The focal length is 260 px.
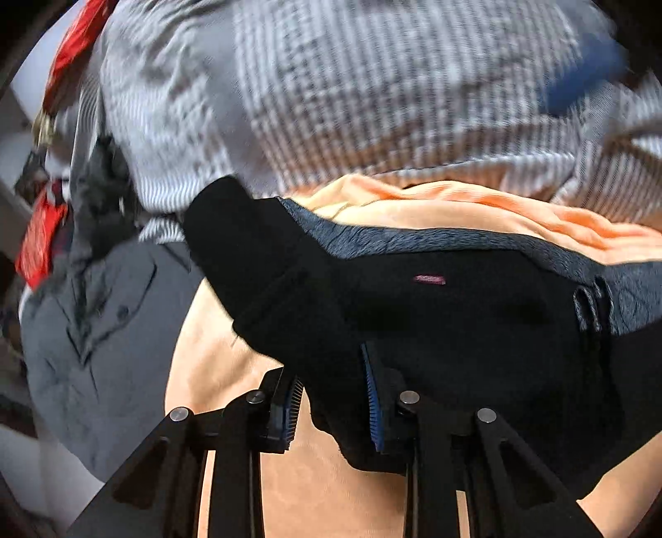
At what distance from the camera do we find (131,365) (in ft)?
0.72

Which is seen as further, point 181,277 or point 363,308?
point 181,277

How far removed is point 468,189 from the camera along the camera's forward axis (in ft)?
0.75

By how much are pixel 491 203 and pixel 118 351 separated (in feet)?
1.58

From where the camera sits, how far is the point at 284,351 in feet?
0.33

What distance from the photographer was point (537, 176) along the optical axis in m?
0.19

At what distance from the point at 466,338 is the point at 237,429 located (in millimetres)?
156

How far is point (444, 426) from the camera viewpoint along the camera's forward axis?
6.2 centimetres

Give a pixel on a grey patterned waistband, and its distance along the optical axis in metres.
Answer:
[414,242], 0.206 metres

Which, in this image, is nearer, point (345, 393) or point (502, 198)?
point (345, 393)

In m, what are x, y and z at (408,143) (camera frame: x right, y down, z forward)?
(0.076, -0.134, 0.220)

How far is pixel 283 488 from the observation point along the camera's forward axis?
0.14m

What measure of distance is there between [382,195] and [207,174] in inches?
9.01

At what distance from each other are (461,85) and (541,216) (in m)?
0.16

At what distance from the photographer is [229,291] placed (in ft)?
0.32

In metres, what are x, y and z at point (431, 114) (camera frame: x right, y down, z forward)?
(0.093, -0.155, 0.192)

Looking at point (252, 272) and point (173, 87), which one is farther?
point (173, 87)

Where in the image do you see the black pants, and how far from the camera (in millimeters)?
(435,315), 171 millimeters

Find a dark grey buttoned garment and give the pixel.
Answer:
[103,331]

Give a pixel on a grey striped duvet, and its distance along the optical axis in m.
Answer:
(352, 91), 0.195 m

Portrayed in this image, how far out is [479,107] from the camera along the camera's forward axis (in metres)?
0.17

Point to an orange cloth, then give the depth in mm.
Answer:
(476, 207), 223 mm
